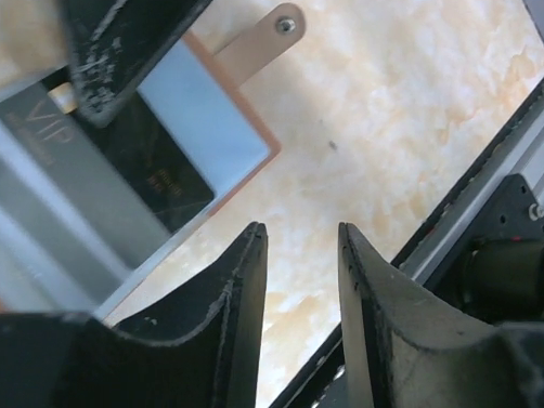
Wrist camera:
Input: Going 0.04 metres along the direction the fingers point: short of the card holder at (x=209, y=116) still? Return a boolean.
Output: True
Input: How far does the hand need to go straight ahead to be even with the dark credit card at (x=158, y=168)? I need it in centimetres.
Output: 6.0
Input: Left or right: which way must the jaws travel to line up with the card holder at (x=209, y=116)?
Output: left
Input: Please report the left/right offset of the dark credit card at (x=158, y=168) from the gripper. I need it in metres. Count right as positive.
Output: -0.066
